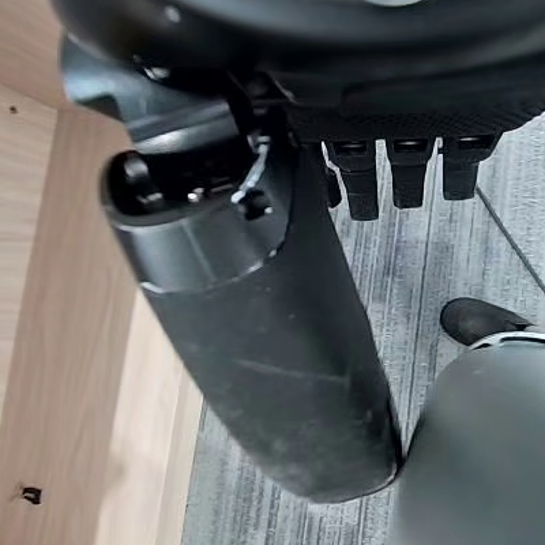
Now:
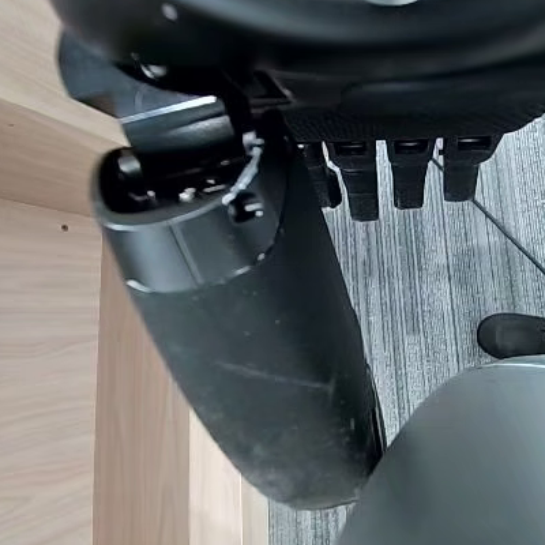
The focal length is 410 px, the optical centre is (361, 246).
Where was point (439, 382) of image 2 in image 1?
[396, 351]
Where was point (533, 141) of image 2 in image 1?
[536, 138]
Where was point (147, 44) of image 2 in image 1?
on the gripper
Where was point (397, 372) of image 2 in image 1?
hidden
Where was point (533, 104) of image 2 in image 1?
on the gripper
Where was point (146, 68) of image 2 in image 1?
on the gripper
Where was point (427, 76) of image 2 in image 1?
on the gripper
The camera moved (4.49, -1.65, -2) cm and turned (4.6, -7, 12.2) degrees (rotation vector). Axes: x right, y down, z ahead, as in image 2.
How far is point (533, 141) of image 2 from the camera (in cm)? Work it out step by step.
In image 1: (536, 138)
Lens distortion: small
Corrected for the turn = (536, 138) rotated by (-4.6, 7, -12.2) degrees = (569, 126)
Shift in x = 569 - 533 = 36 px
Pixels from centre = 569 - 361 = 208 px
Depth = (focal length * move right - pixels from centre * move ahead) / shift = (410 * 4.49 - 208 * (-2)) / 36 = (1840.9 - (-416)) / 36 = 2256.9 / 36 = 62.7 cm
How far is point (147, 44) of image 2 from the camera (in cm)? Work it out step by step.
In image 1: it moves with the camera, so can't triangulate
Estimated depth ≈ 5.3 cm
